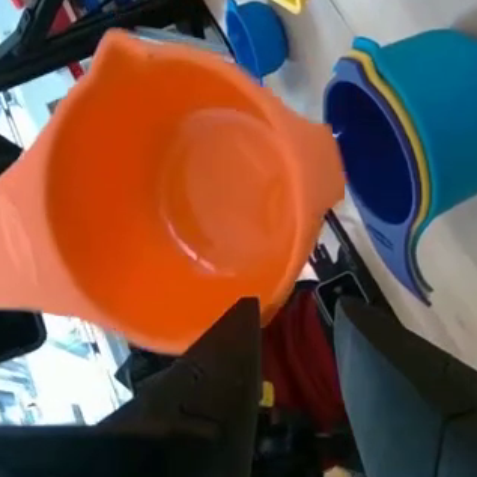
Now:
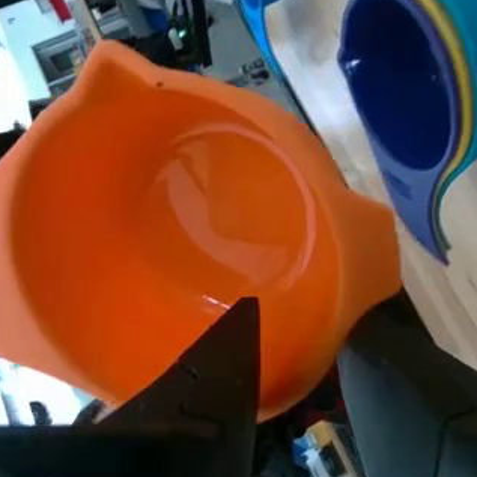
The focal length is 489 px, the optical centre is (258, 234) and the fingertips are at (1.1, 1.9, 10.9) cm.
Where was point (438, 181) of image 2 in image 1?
[410, 232]
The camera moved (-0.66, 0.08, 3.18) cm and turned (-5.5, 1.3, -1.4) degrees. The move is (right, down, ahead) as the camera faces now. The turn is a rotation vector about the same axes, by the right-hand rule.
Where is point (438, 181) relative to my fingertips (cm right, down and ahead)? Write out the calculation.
Same point in image 1: (410, 232)
Lens distortion: small
Corrected for the turn = (410, 232) rotated by (5.5, -1.3, 1.4) degrees = (399, 189)
Disparity in x = 399 - 438 = -39 px
Pixels from centre = 399 - 258 = 141 px
Depth = (focal length × move right - pixels from centre × move ahead) / disparity = (489 × (-0.66) - 141 × 3.18) / (-39) = (-322.74 - 448.38) / (-39) = -771.12 / (-39) = 19.8 cm
Right of the camera = (x - centre x) × depth / focal length = (438 - 258) × 19.8 / 489 = 7.3 cm
Down from the camera = (y - centre y) × depth / focal length = (181 - 234) × 19.8 / 489 = -2.1 cm
Offset = (right, down, depth) - fingertips = (7.3, -2.1, 19.8) - (1.1, 1.9, 10.9) = (6.2, -4.0, 8.9) cm
If I closed now, would that point be between the fingertips? no
